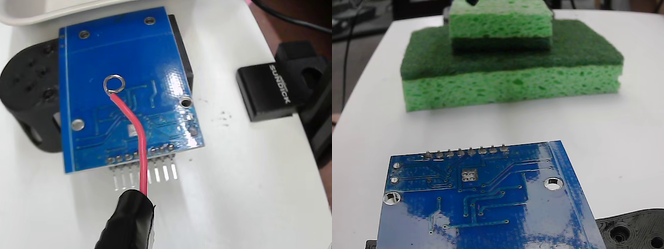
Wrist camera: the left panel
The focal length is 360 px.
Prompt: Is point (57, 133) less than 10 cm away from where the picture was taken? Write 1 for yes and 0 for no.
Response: 0

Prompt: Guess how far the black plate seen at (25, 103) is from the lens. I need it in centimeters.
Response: 23.4 cm from the camera.

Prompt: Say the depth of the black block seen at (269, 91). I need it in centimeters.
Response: The black block seen at (269, 91) sits about 30.5 cm away.

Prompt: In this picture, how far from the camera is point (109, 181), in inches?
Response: That's 11.2 in.

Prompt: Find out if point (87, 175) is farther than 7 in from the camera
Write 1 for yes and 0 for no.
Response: 1

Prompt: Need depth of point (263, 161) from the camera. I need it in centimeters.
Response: Estimated at 28.9 cm.

